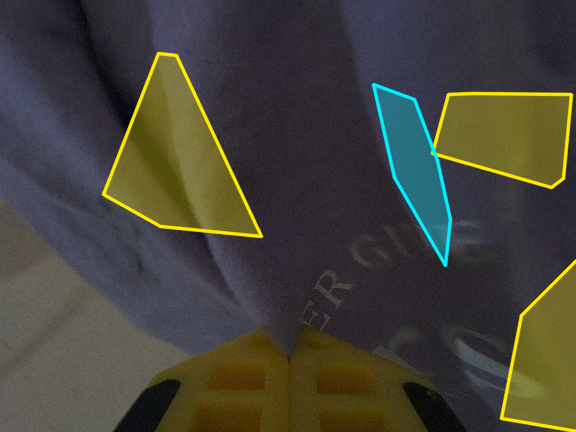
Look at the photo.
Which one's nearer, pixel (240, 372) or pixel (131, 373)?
Pixel (240, 372).
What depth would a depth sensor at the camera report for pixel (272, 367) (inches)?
Roughly 2.7 in.
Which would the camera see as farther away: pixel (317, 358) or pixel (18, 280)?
Pixel (18, 280).
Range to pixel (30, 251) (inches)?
Roughly 13.0 in.
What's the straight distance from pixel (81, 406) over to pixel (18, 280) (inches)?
Roughly 5.6 in.
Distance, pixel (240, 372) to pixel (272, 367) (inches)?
Roughly 0.3 in.
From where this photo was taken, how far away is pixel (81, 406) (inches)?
Roughly 9.7 in.
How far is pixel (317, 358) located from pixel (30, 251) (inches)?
Roughly 14.1 in.
